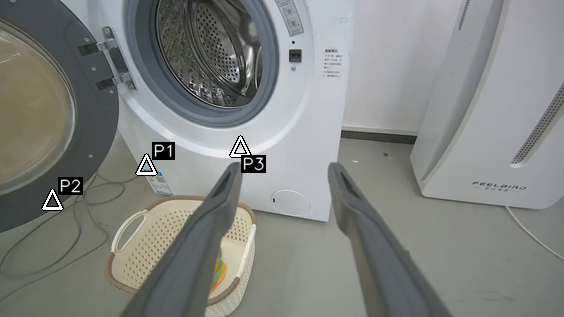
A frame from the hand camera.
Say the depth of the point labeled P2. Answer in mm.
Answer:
433
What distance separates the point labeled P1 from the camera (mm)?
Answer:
679
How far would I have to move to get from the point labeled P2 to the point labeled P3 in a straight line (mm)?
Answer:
410
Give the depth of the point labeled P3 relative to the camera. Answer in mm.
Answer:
557
